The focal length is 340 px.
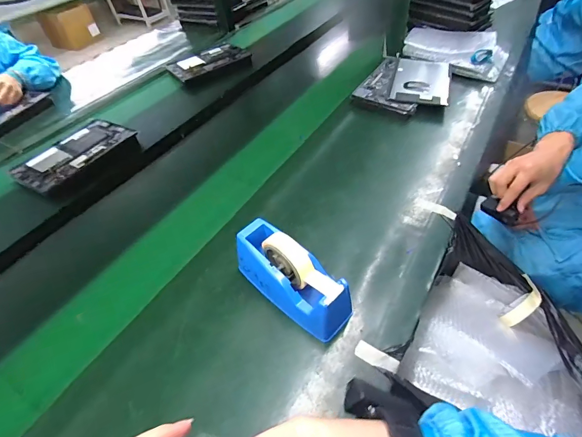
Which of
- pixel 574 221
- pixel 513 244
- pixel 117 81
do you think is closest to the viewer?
pixel 574 221

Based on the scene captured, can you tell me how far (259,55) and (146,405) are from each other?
5.259 feet

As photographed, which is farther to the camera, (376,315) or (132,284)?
(132,284)

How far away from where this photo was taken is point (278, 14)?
67.42 inches

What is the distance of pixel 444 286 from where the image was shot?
2.573ft

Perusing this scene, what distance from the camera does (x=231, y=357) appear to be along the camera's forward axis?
50.6 centimetres

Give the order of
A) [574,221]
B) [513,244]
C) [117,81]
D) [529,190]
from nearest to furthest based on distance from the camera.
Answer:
[529,190] < [574,221] < [513,244] < [117,81]

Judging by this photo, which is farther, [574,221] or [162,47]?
[162,47]

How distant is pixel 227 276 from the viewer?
0.601 m

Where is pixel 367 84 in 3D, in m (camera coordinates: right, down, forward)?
(0.218, -0.375, 0.937)

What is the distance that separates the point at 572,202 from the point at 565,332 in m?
0.253

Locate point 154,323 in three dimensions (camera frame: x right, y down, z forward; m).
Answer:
(-0.214, 0.166, 0.555)

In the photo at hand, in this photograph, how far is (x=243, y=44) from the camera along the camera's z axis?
1.626 metres

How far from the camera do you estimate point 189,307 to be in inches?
22.31

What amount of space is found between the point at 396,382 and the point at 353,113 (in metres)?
0.645

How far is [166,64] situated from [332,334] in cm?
106.3

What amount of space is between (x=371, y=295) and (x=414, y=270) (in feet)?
0.287

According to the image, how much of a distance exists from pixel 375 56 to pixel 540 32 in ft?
3.444

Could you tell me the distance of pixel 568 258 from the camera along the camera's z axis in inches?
26.36

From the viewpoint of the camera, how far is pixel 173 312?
1.847ft

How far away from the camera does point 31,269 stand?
75.1cm

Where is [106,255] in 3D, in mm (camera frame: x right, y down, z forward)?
(-440, 88, 848)

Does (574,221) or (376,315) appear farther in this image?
(574,221)
